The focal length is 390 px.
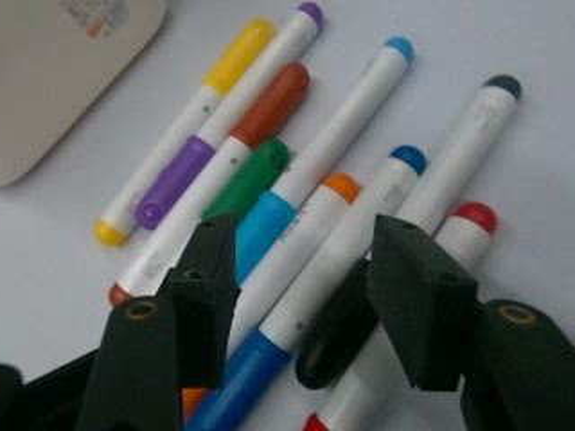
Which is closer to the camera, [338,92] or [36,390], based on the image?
[36,390]

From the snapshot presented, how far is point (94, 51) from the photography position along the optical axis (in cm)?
20.0

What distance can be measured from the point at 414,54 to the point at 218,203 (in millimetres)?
112

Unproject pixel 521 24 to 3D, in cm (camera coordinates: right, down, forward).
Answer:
(10.0, -8.2, 17.2)

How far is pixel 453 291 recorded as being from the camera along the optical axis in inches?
2.71

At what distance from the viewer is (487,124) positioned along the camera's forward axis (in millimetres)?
148

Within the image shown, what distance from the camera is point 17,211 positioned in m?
0.213

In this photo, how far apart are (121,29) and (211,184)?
0.357 feet

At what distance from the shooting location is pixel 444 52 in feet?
0.580

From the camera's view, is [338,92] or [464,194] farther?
[338,92]

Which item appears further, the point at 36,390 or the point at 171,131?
the point at 171,131

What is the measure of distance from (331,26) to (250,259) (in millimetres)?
128

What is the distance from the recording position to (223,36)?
0.218 m

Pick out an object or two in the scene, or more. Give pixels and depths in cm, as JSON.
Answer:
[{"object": "blue-ended marker", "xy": [335, 261], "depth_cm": 14.4}]

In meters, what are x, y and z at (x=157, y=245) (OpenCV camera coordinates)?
(-0.056, 0.013, 0.165)

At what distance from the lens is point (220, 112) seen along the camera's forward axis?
0.181 metres

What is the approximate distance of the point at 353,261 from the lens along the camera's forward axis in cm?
14.4

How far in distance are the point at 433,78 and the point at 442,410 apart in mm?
132
